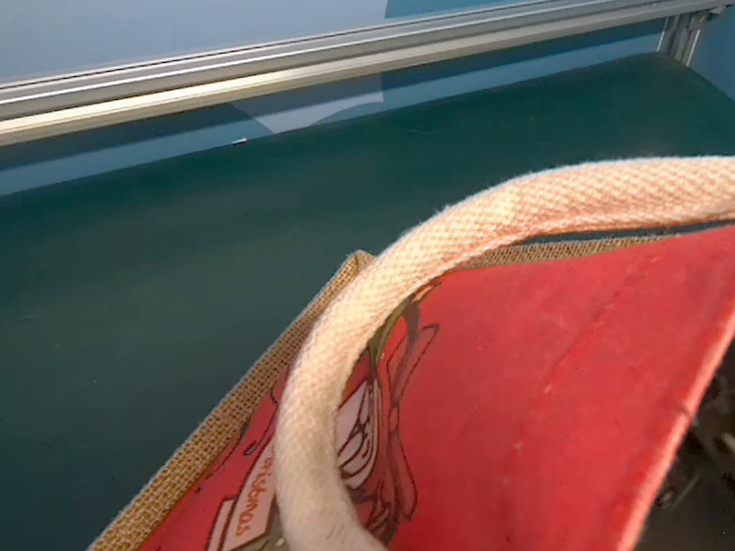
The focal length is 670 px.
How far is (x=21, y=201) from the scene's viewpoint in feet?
1.883

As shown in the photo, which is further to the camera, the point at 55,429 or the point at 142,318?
the point at 142,318

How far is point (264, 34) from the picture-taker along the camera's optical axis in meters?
0.624

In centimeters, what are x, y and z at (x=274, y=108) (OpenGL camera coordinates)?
(-7.4, 13.5, -63.9)

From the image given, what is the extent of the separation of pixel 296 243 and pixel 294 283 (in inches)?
1.62

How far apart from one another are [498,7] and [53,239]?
437mm

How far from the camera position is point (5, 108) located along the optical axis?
525 millimetres

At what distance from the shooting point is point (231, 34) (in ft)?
2.007

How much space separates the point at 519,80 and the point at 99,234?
1.443 ft

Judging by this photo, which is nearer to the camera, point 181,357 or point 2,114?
point 181,357

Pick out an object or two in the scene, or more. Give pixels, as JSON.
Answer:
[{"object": "cream handle", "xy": [326, 534]}]

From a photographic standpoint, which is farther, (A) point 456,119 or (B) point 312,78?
(A) point 456,119

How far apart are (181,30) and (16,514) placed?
0.362 meters

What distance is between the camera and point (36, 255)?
1.746 ft

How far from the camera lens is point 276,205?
57.3 centimetres

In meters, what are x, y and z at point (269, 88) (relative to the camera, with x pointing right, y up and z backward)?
(-0.072, 0.140, -0.590)

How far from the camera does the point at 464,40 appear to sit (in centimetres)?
65.4

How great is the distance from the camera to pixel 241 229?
0.554 meters
